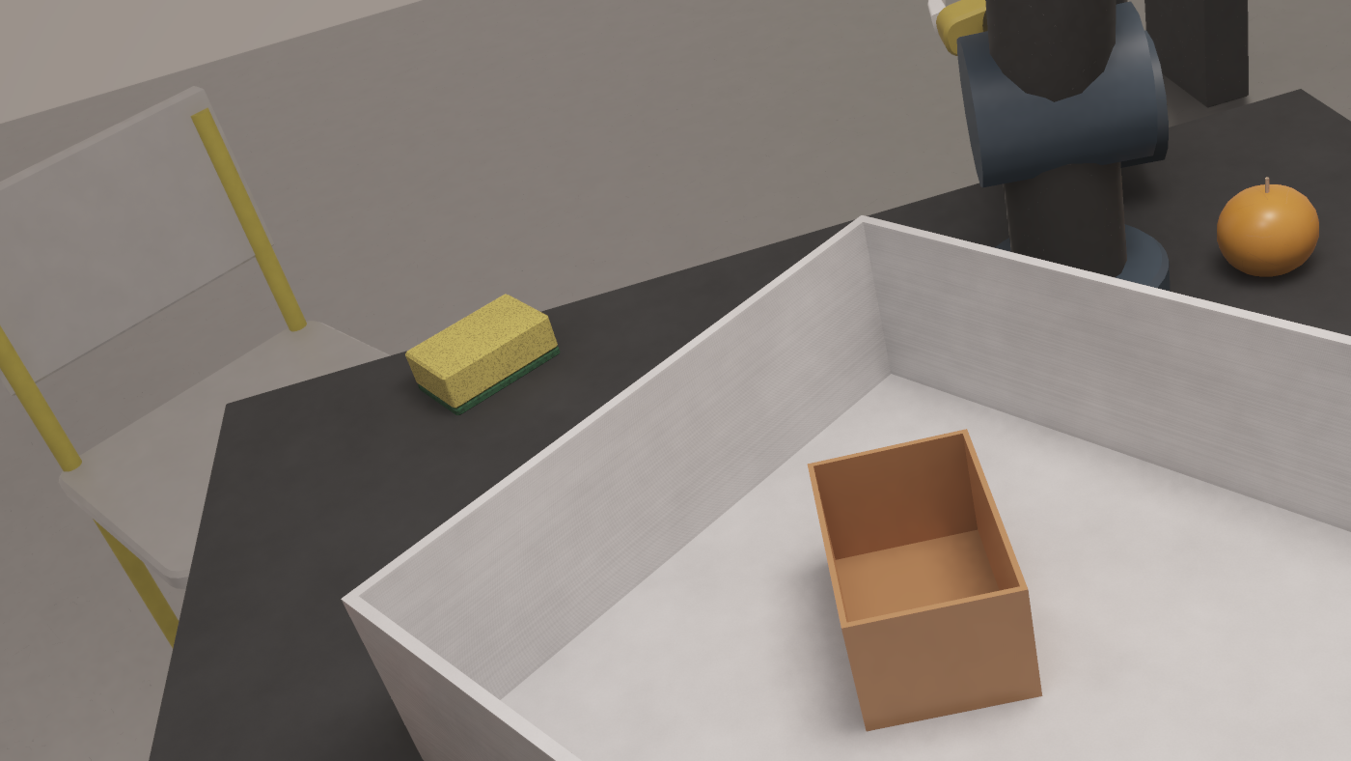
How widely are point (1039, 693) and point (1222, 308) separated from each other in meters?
0.215

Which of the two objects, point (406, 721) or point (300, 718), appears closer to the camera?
point (406, 721)

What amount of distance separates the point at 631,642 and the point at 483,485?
8.20 inches

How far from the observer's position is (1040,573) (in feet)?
2.451

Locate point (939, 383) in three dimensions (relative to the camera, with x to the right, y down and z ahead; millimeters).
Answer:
(171, 2, 898)

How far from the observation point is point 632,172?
3.392 metres

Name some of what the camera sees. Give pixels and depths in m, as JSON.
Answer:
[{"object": "bin", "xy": [919, 556], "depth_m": 0.775}]

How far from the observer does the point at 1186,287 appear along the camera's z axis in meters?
0.934

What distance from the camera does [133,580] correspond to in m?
2.043

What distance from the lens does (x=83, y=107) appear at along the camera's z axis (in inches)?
194.18

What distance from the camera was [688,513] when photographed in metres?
0.829

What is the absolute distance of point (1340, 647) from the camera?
2.168 feet

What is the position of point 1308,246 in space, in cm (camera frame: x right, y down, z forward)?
(40.6, -8.6, 89.2)

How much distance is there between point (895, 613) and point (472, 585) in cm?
22.4

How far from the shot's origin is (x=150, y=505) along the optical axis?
1807 mm

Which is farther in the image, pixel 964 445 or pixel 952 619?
pixel 964 445

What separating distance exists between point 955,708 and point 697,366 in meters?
0.241

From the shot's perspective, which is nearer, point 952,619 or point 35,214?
point 952,619
